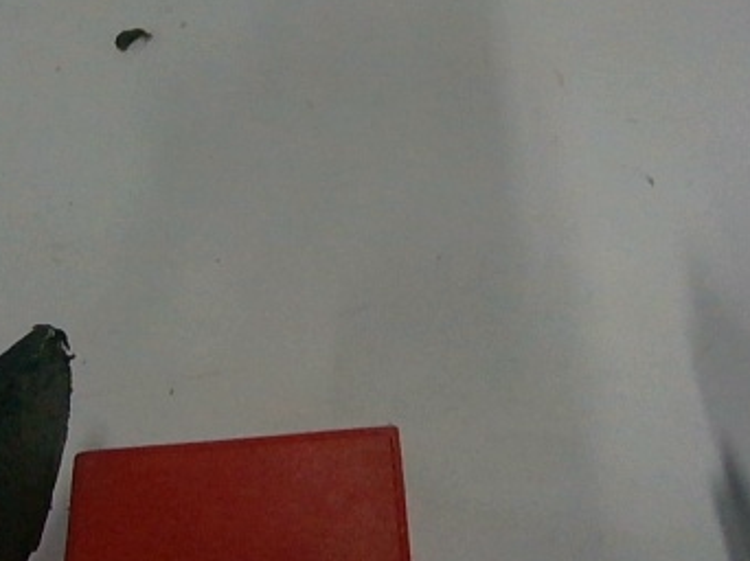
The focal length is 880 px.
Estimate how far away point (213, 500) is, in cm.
8.8
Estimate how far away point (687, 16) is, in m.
0.16
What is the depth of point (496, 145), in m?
0.15
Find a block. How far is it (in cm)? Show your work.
Pixel: (237, 553)
Endpoints: (66, 550), (408, 550)
Apparent span = 408 - 66 = 342 px
True span ~ 3.4 cm
Distance from the camera = focal length * true span / apparent span = 880 * 3.4 / 342 = 8.7 cm
